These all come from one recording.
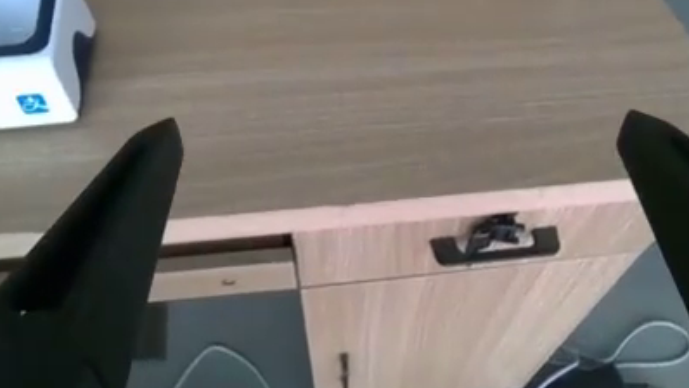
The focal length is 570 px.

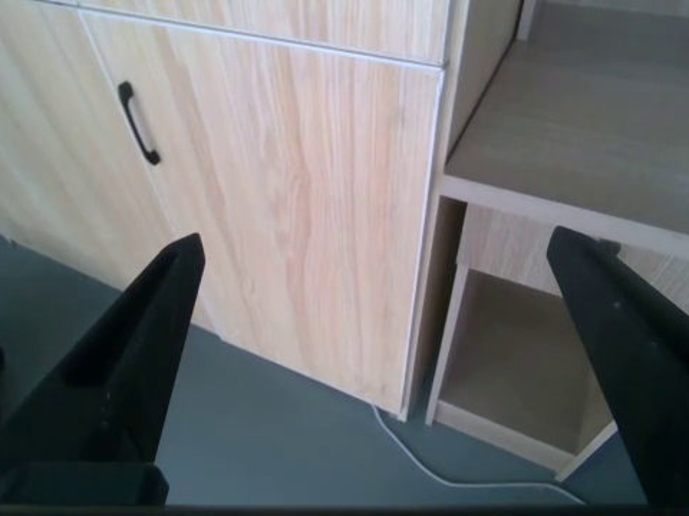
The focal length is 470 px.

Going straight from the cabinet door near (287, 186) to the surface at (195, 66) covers 172 mm.
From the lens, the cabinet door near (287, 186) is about 597 mm away.
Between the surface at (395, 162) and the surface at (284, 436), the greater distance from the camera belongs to the surface at (284, 436).
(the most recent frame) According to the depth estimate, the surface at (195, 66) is 519 mm from the camera.
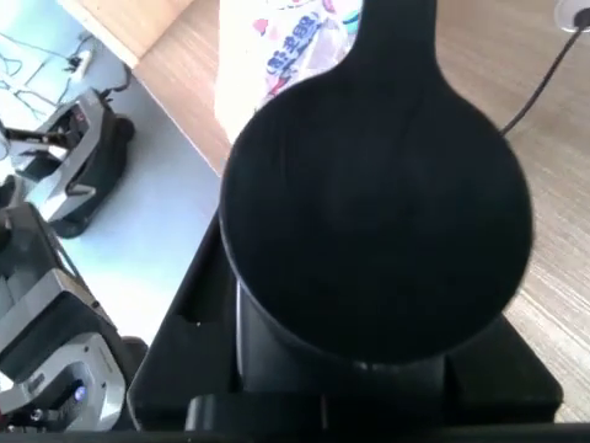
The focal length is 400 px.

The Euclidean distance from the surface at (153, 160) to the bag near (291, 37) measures 1324 mm.
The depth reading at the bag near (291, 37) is 614 mm.
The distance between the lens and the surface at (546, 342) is 343 mm.
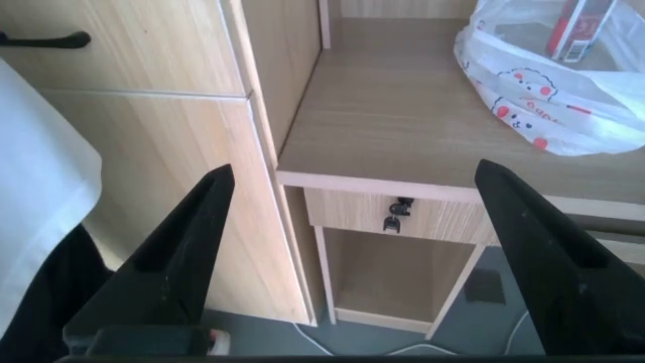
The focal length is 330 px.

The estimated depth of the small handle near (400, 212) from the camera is 452 mm.
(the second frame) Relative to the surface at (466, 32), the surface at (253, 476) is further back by 569 mm.
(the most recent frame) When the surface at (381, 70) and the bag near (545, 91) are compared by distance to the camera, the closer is the bag near (545, 91).
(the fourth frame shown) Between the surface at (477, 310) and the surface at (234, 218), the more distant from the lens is the surface at (477, 310).
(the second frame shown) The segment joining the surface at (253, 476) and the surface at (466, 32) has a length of 910 mm.
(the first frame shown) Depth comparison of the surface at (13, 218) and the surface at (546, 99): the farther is the surface at (546, 99).
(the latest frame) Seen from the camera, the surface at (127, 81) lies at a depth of 371 mm.
